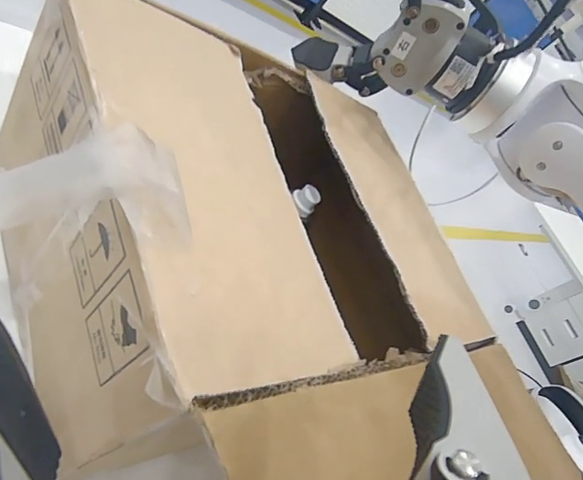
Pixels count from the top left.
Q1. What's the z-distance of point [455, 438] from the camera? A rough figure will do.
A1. approx. 9 centimeters

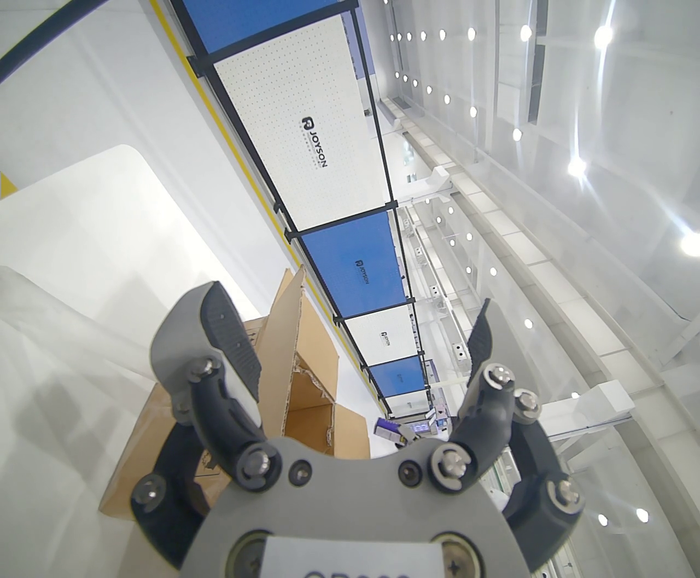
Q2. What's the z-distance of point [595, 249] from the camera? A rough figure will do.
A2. approx. 645 centimeters

